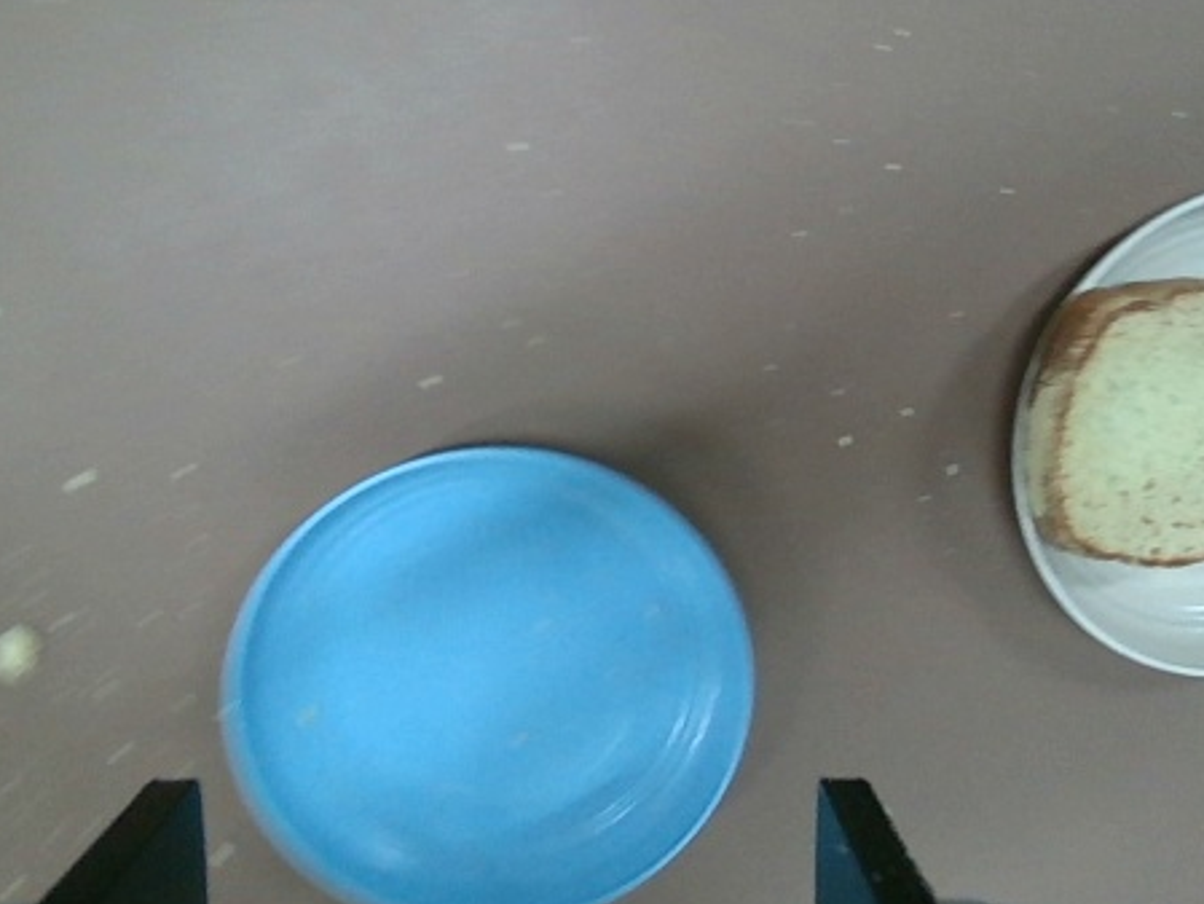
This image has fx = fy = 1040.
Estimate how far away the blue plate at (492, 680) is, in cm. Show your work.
True size ≈ 20.0 cm
Edges: (226, 690), (752, 690)
Size in the image = 752 - 226 = 526 px
Distance = focal length * true size / size in the image = 1040 * 20.0 / 526 = 39.5 cm
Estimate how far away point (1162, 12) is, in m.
0.385
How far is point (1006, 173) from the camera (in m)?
0.393
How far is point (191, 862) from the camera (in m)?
0.147
